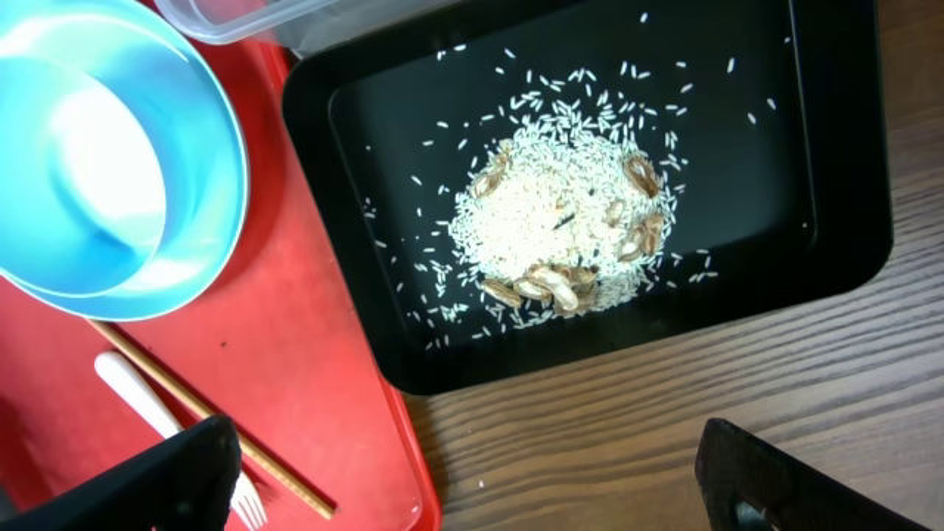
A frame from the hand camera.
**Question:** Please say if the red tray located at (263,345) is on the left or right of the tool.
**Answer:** Left.

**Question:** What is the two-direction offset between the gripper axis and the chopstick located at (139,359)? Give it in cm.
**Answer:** 21.6 centimeters left, 11.4 centimeters down.

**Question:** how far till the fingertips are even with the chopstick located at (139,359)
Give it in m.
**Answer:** Around 0.183 meters.

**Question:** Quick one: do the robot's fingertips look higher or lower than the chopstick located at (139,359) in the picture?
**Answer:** Lower.

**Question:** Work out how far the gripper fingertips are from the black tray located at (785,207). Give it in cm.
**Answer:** Around 25.8 centimeters.

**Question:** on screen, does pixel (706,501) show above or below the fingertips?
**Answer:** Below.

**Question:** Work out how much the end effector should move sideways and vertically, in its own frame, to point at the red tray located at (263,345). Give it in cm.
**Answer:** 13.3 centimeters left, 10.5 centimeters down.

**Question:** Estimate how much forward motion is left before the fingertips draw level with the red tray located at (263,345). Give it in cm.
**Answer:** Around 18.6 centimeters.

